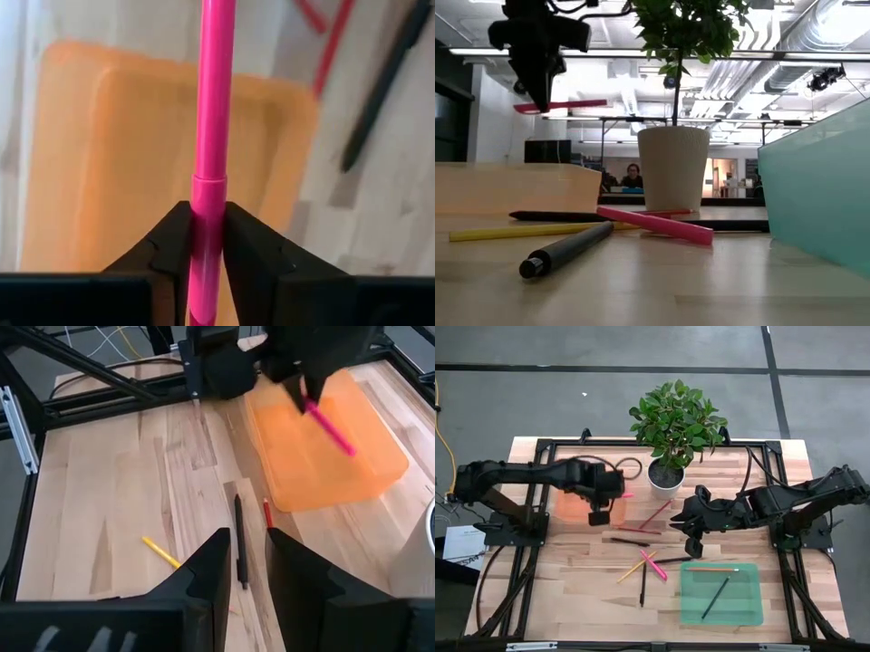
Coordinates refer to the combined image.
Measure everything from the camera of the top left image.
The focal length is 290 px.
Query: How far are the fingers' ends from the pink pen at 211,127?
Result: 1.5 in.
